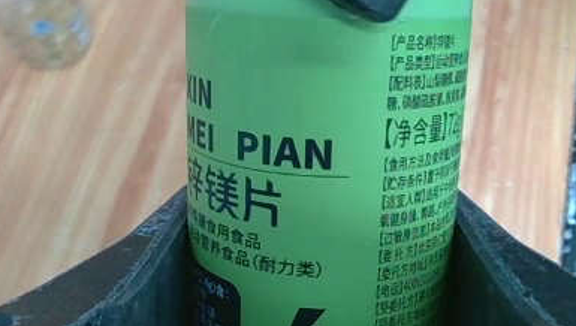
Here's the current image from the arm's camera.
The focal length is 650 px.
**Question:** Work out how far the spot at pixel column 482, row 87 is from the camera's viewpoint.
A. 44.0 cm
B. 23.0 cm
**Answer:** A

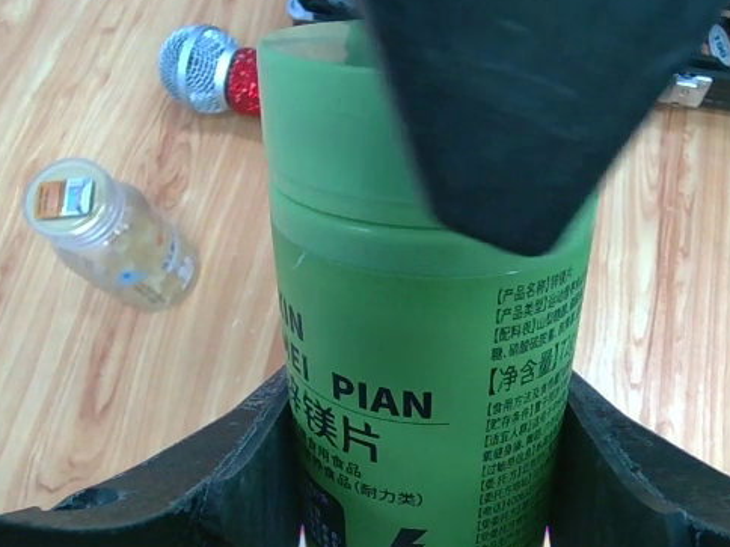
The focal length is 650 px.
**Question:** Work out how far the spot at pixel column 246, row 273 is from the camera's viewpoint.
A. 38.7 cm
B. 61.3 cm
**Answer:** A

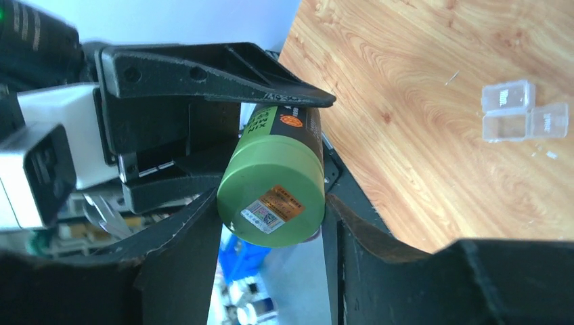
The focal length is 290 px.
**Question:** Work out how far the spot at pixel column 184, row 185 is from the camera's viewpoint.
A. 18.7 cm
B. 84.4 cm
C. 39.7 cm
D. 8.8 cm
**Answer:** A

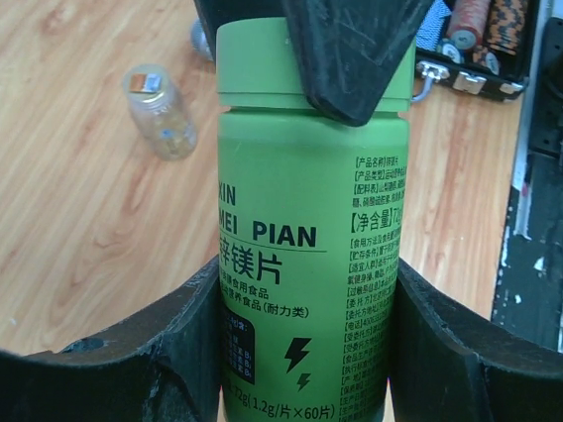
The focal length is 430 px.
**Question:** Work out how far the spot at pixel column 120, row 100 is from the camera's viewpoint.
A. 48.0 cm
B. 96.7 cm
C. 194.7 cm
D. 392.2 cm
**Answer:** A

